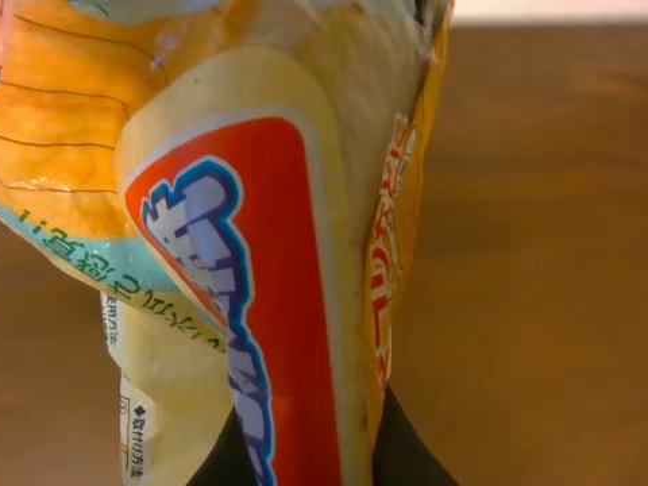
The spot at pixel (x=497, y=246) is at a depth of 277 mm.
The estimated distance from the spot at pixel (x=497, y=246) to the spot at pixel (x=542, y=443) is 116 mm.
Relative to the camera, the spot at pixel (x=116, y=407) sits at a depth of 199 mm.
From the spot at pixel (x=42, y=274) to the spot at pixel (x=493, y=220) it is 255 mm.
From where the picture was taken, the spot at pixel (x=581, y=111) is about 322 mm away.
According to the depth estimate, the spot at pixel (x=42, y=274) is 202 mm from the camera.
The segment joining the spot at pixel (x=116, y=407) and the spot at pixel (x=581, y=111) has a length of 352 mm.
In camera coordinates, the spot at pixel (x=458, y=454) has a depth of 242 mm.
